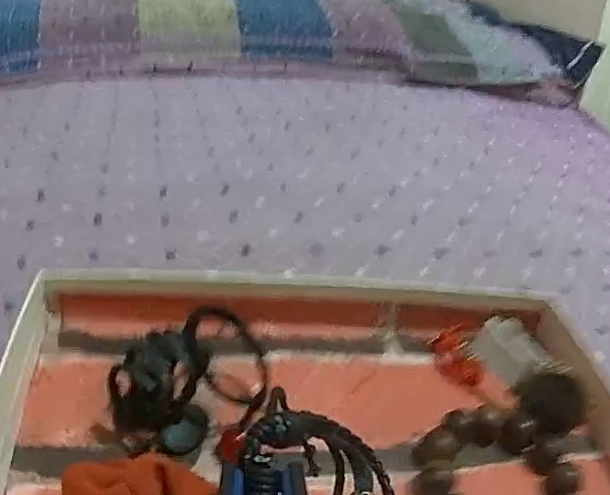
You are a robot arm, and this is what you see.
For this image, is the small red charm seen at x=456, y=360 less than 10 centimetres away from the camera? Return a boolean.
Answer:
False
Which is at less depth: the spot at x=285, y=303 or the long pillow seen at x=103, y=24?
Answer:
The spot at x=285, y=303 is closer to the camera.
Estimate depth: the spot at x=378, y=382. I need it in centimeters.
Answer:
Looks like 29 centimetres.
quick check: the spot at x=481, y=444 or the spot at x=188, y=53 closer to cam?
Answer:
The spot at x=481, y=444 is closer.
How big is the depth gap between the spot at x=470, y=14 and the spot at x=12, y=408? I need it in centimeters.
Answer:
Something like 107 centimetres.
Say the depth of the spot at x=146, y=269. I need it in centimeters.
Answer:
35 centimetres from the camera.
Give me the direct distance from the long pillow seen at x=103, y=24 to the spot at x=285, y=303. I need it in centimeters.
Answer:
My estimate is 69 centimetres.
